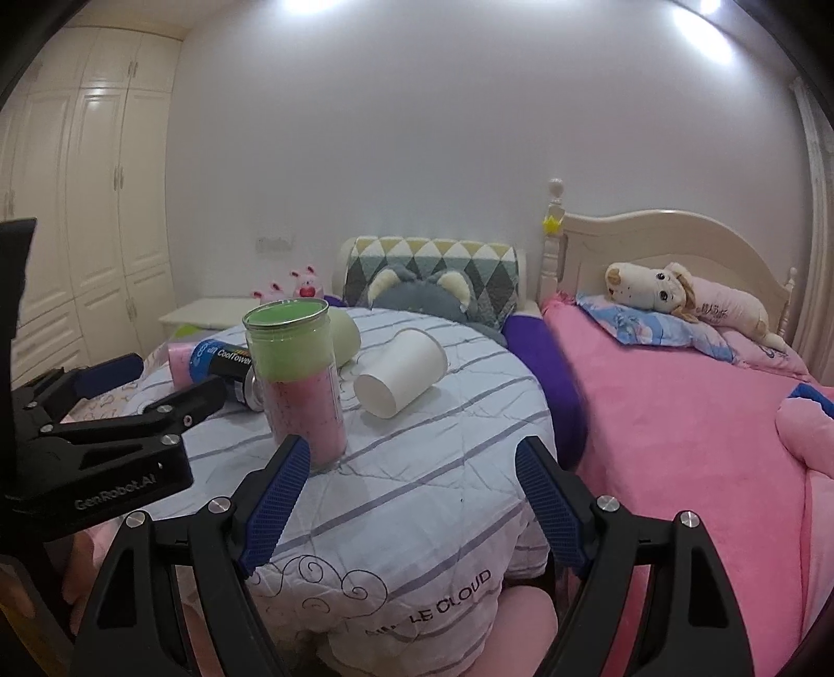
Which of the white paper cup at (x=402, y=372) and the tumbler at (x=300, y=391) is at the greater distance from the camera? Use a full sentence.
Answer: Ranking the white paper cup at (x=402, y=372) and the tumbler at (x=300, y=391) by depth, the farther comes out as the white paper cup.
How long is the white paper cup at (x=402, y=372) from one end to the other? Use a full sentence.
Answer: Tip to tip, the white paper cup at (x=402, y=372) measures about 104 millimeters.
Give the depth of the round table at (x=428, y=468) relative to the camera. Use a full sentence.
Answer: Along the camera's viewing axis, the round table at (x=428, y=468) is 255 millimeters out.
